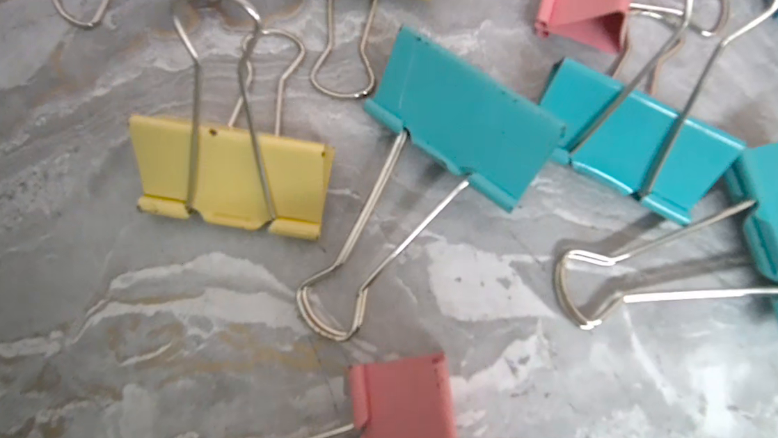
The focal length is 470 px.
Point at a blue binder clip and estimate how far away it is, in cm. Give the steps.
Location: (477, 126)
Opposite edges: (329, 337), (487, 74)
Span in the image = √((487 - 329)² + (337 - 74)²) = 307 px
Physical span ≈ 7.4 cm
Depth = focal length · physical span / span in the image = 470 · 7.4 / 307 = 11.3 cm
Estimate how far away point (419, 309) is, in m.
0.125
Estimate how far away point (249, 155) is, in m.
0.115
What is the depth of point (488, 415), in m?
0.120
